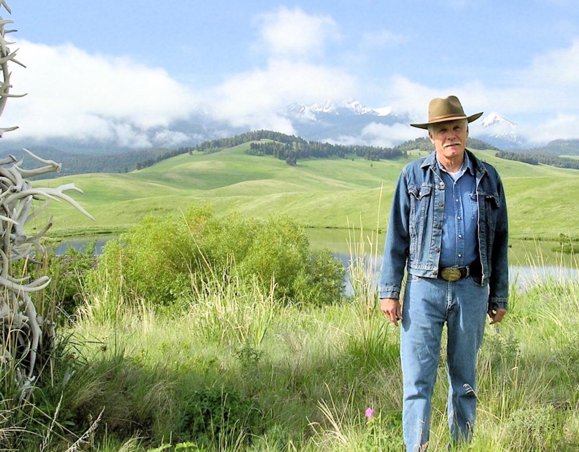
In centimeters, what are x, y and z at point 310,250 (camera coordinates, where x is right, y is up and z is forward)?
(71, -82, 1772)

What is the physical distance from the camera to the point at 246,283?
12459 millimetres

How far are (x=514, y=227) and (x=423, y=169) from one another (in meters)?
61.7

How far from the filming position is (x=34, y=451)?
2940 mm

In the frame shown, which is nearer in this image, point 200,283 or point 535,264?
point 535,264

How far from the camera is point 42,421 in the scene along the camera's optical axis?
311 centimetres

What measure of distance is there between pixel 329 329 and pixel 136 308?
6392 millimetres

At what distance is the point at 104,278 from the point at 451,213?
12.0 m

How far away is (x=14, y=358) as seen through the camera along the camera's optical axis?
3.03 m

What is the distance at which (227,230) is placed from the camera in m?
16.5

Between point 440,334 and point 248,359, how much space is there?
1.97m

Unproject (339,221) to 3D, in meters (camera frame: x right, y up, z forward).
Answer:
(7.41, 0.62, 79.39)

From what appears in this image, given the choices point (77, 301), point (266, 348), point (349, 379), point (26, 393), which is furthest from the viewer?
point (77, 301)

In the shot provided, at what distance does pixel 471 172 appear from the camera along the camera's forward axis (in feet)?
10.6

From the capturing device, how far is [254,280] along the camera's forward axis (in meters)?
7.59

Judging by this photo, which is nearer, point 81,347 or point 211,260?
point 81,347

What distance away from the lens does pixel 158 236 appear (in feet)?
50.5

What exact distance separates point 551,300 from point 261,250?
28.1ft

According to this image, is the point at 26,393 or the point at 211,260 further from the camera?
the point at 211,260

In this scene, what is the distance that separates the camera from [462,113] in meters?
3.18

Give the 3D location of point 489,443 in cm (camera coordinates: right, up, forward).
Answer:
(113, -122, 304)

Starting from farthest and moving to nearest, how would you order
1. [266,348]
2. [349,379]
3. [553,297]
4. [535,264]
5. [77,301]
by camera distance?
[77,301], [535,264], [553,297], [266,348], [349,379]

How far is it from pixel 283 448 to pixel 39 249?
6.30 feet
